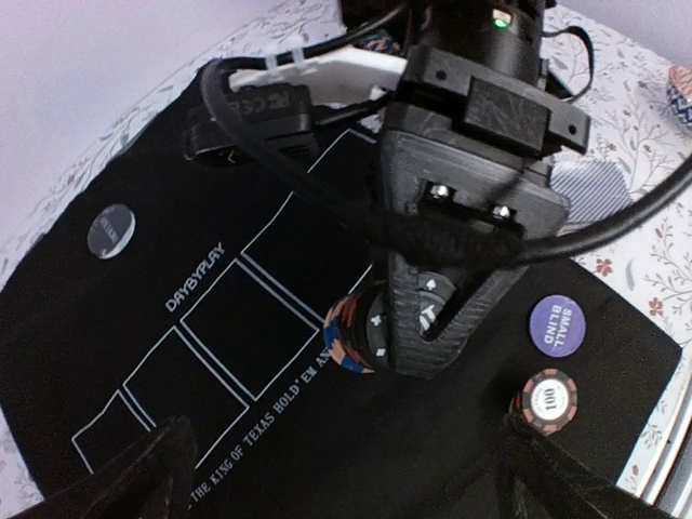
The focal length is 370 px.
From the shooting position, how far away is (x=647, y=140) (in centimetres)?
31.2

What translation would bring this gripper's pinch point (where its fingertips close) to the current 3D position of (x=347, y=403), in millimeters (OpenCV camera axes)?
(3, 50, 145)

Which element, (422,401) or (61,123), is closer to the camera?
(422,401)

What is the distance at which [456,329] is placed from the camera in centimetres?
11.9

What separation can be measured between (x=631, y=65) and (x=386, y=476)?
605 millimetres

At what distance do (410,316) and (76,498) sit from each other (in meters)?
0.106

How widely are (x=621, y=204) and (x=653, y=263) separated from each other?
0.212 feet

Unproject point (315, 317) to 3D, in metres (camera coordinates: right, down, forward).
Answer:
(-0.020, 0.046, 0.269)

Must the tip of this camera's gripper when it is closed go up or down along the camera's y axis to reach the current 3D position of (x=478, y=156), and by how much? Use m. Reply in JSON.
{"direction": "up", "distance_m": 0.081}

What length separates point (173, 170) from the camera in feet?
1.169

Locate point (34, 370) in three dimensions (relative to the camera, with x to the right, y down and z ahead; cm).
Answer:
(-31.5, 11.8, 27.1)

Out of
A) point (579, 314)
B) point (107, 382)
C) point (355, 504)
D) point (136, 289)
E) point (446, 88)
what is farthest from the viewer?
point (136, 289)

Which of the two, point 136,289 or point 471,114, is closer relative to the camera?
point 471,114

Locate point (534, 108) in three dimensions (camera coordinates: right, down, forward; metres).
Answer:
(0.058, -0.044, 0.095)

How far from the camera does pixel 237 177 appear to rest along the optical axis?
0.336 metres

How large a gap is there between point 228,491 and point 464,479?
0.163 m

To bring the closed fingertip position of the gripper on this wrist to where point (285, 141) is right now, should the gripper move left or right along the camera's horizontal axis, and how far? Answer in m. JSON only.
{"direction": "left", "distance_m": 0.021}

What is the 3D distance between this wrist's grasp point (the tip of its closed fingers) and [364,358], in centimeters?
4.7

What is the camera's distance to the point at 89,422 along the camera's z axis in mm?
245

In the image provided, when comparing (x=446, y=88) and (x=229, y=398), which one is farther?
(x=229, y=398)

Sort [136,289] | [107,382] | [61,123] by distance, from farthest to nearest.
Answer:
1. [61,123]
2. [136,289]
3. [107,382]

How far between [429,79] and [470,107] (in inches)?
0.56

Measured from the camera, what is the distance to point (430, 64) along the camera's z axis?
94mm

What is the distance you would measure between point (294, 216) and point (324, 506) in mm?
226

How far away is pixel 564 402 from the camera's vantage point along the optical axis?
18.9 cm

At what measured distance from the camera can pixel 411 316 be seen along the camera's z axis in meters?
0.119

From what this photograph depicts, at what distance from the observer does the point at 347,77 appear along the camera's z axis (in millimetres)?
128
